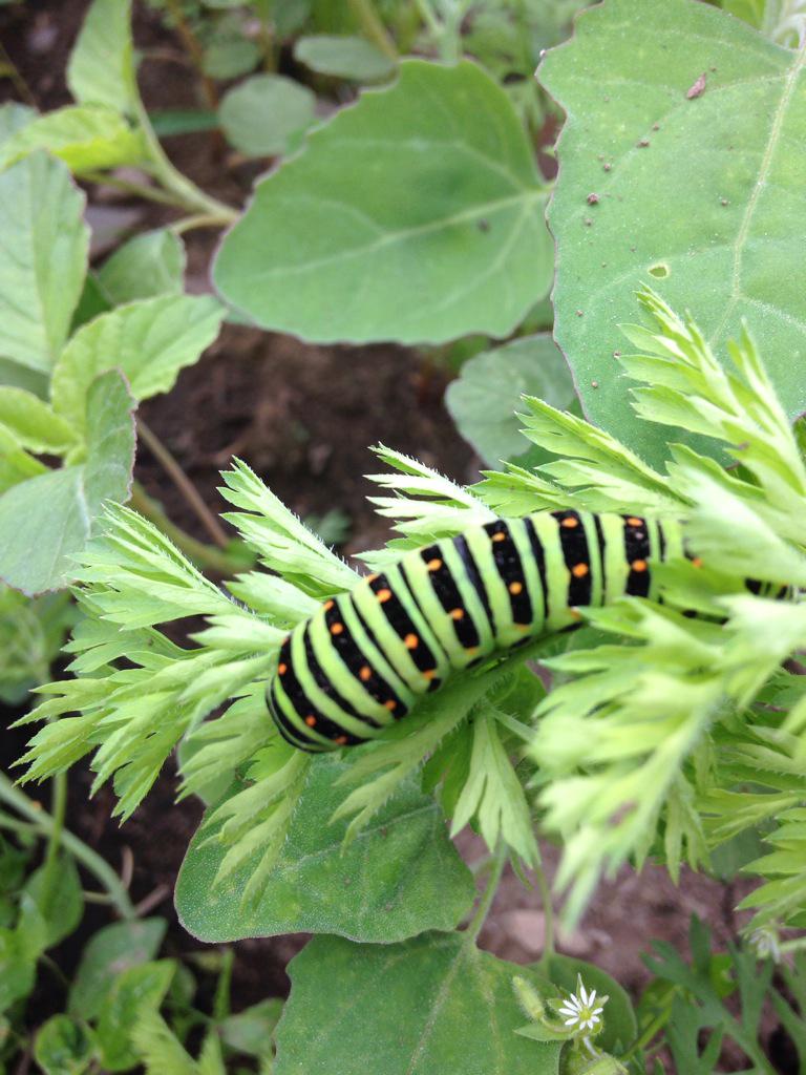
Is the broad green leaf at 399,218's width under 1 cm? Reply YES or NO.
NO
Looking at this photo, what's the depth of the broad green leaf at 399,218? I need it in centimetres. Round it.
13 cm
